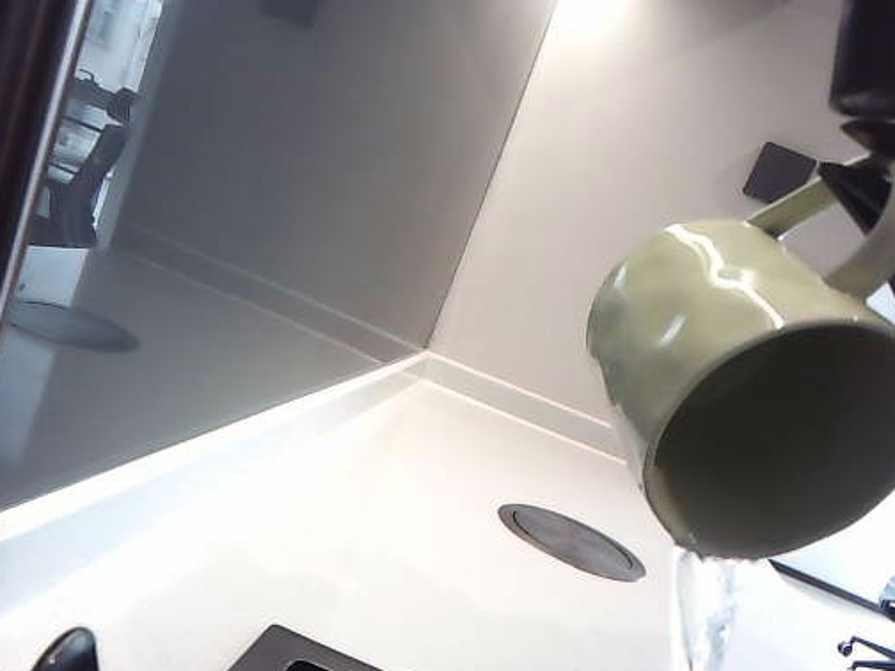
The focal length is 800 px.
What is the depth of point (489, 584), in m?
0.671
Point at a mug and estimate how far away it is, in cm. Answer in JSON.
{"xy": [773, 403], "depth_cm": 30.3}
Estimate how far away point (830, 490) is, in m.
0.285
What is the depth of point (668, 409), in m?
0.248
